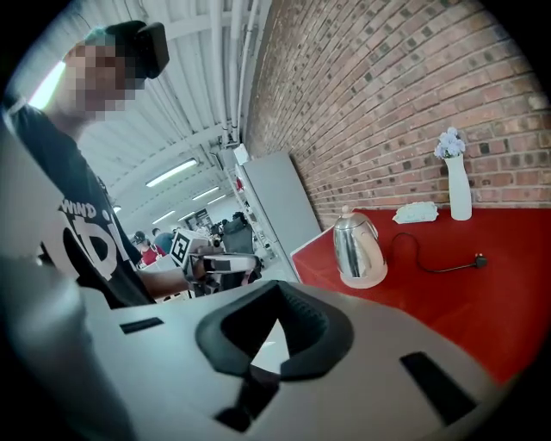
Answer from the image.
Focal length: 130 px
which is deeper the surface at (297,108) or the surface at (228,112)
The surface at (228,112).
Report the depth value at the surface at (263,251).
304.6 cm.
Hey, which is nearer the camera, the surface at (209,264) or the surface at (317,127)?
The surface at (209,264).
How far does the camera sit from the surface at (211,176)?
393.8 cm.
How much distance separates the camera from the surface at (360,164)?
72.4 cm.
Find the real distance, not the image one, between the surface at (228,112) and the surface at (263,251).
294.4 cm.
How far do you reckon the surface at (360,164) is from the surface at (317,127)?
45.6 cm.
